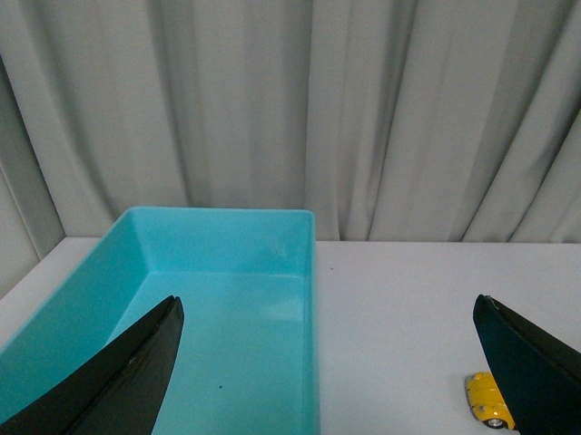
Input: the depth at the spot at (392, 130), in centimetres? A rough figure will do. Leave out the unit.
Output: 47
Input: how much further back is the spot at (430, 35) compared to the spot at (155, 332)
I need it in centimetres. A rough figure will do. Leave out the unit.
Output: 32
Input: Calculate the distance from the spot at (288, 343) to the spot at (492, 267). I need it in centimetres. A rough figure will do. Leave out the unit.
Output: 33
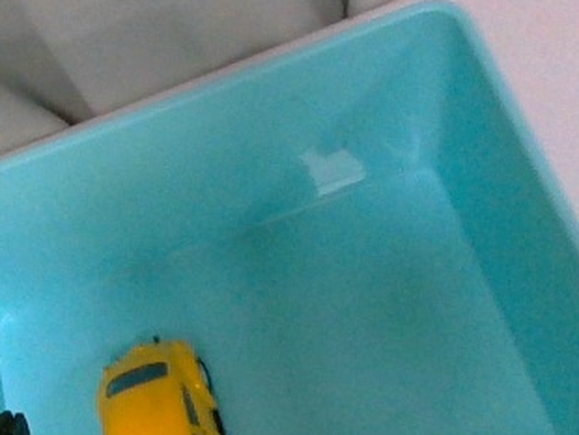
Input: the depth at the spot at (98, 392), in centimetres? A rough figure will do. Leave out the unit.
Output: 30
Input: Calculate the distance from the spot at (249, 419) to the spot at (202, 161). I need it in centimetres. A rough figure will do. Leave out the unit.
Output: 11
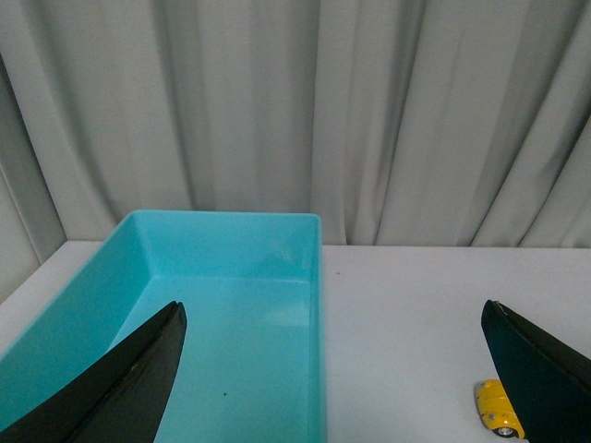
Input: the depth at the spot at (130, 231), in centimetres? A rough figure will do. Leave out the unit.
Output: 46
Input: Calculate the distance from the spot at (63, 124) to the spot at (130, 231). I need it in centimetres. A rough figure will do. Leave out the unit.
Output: 17
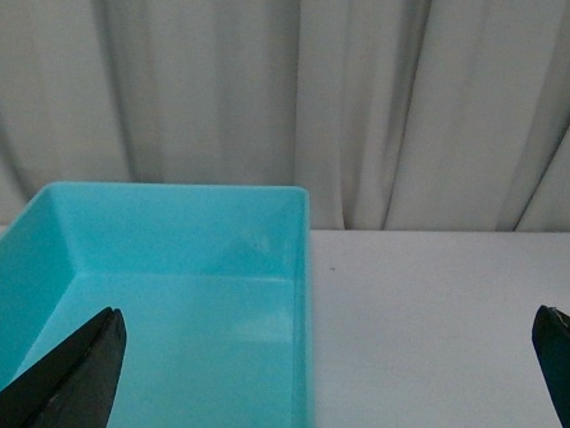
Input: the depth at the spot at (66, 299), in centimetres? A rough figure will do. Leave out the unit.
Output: 47
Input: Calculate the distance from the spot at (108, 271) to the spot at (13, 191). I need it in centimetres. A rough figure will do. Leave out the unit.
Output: 16
